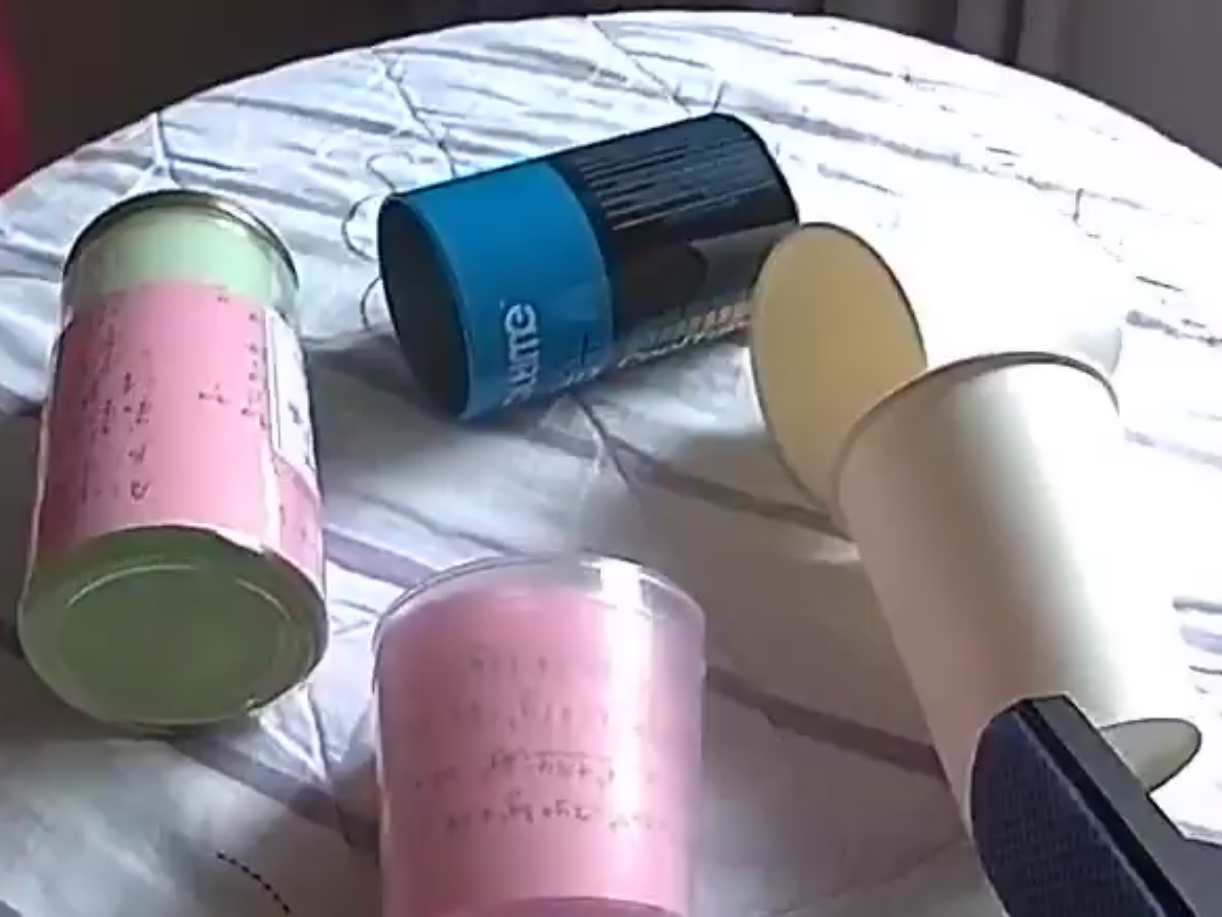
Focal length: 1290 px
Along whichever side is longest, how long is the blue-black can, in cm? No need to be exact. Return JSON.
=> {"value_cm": 12}
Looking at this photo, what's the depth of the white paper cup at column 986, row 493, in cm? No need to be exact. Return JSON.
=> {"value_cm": 24}
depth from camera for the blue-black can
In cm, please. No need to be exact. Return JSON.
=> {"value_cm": 33}
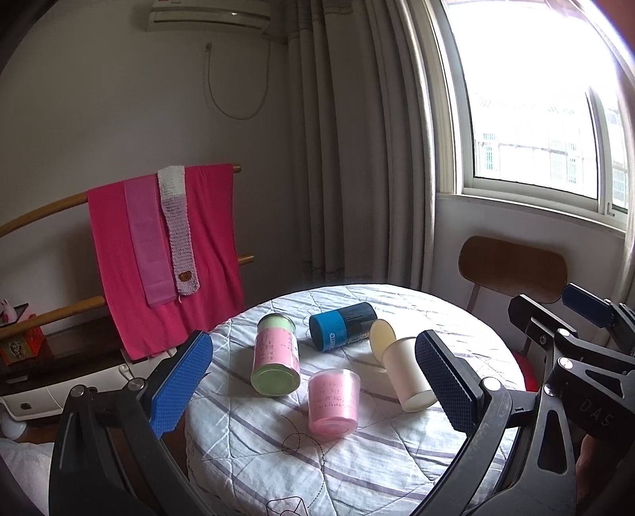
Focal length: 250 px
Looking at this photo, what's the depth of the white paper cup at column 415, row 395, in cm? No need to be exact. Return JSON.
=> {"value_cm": 23}
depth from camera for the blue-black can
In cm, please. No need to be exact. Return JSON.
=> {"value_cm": 39}
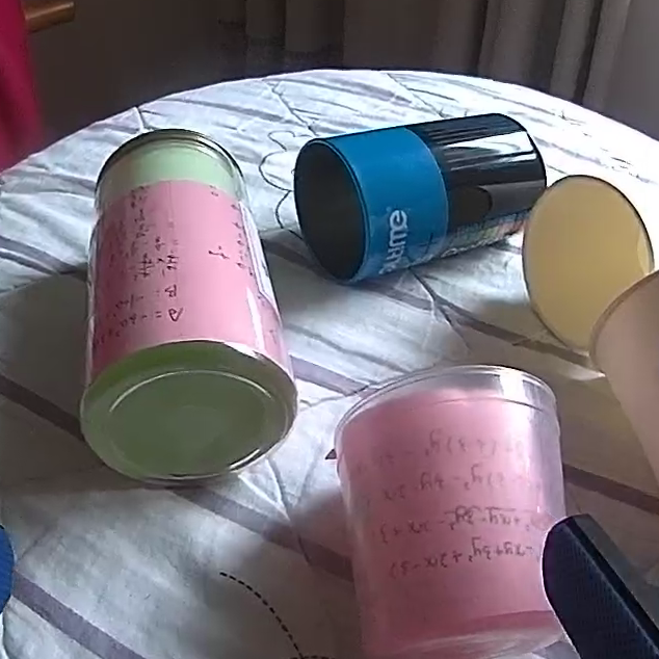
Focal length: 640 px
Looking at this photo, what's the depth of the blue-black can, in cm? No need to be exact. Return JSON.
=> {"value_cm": 25}
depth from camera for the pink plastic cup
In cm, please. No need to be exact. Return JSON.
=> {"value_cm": 15}
